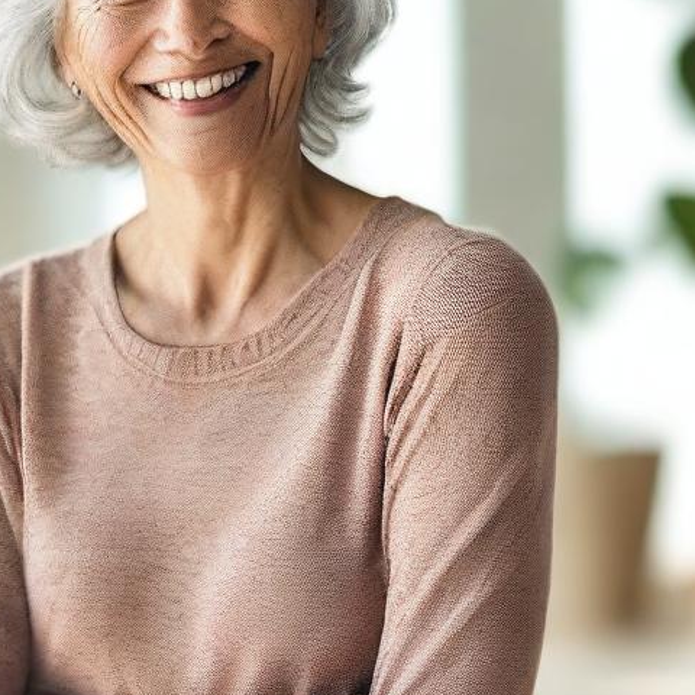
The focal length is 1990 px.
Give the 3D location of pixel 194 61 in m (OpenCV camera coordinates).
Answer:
(-0.11, -0.21, 1.46)

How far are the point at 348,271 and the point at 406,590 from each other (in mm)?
250

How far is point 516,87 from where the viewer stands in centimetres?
478

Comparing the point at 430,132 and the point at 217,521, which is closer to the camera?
the point at 217,521

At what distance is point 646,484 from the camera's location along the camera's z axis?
214 inches

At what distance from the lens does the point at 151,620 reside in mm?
1485

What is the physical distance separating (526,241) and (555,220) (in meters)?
0.14

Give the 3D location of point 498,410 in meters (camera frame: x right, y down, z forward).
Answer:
(0.11, 0.04, 1.41)

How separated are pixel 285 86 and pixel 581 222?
151 inches

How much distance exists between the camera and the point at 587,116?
523 centimetres

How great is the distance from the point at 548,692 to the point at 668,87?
63.1 inches

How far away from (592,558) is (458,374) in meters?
4.09

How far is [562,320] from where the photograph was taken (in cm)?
502

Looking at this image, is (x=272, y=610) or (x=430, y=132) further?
(x=430, y=132)

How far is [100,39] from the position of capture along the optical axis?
149cm

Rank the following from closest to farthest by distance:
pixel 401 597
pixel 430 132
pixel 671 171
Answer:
pixel 401 597
pixel 430 132
pixel 671 171

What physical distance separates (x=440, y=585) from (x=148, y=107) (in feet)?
1.40

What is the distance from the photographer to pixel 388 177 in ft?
14.9

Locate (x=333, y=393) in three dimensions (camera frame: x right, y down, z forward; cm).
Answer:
(-1, 3, 146)

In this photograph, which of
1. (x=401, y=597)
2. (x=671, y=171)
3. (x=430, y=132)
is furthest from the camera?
(x=671, y=171)

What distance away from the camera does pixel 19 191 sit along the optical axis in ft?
11.3

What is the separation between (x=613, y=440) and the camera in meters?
5.43

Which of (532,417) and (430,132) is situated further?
(430,132)
